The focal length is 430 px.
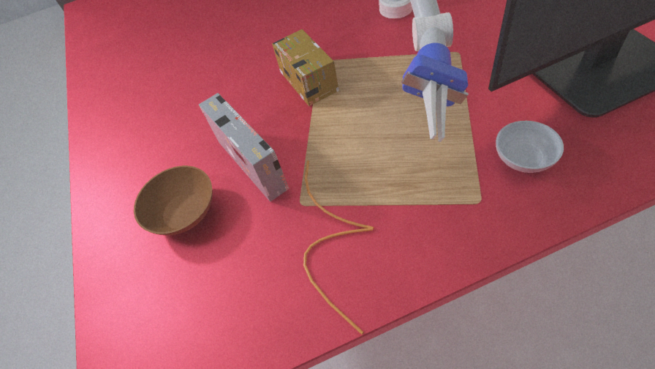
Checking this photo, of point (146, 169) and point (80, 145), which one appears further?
point (80, 145)

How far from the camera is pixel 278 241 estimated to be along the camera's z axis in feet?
2.18

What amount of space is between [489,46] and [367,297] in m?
0.57

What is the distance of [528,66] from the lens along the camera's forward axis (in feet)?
2.17

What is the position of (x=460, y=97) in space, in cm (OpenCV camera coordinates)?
(21.1, -13.8, 67.5)

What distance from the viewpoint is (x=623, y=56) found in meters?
0.77

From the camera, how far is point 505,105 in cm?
75.4

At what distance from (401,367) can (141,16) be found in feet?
4.12

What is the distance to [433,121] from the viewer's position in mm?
614

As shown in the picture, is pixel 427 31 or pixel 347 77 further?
pixel 347 77

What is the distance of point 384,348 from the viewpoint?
1.37 m

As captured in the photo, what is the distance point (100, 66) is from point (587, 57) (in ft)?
3.37

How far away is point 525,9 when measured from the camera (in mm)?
567

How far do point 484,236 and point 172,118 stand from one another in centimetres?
62.9

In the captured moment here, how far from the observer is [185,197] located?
0.74 m

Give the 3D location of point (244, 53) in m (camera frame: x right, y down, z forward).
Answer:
(-0.185, -0.291, 0.951)

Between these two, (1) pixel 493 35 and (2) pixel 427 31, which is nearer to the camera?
(2) pixel 427 31

